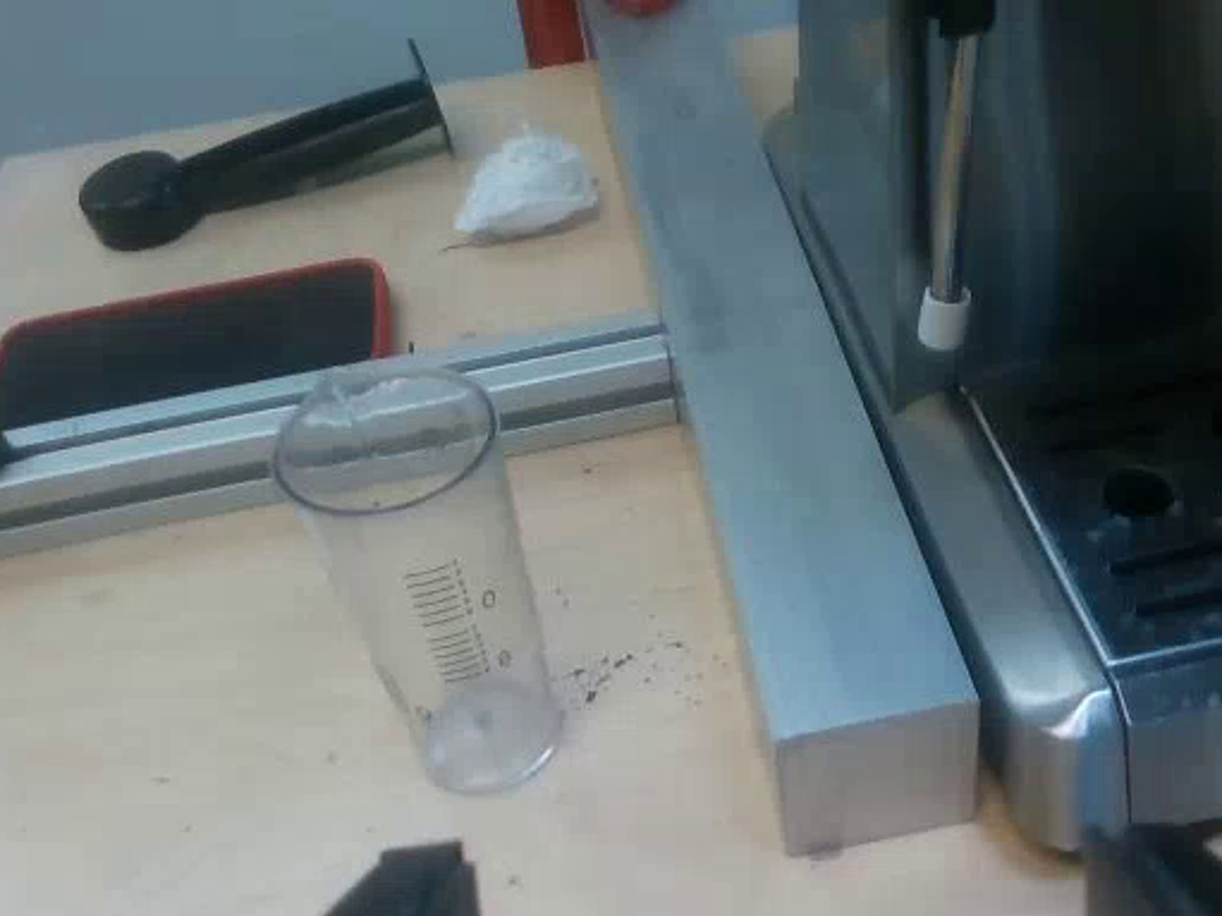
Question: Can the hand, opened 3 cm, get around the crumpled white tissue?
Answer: no

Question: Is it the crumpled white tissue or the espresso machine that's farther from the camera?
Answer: the crumpled white tissue

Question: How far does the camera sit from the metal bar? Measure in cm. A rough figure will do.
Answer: 40 cm

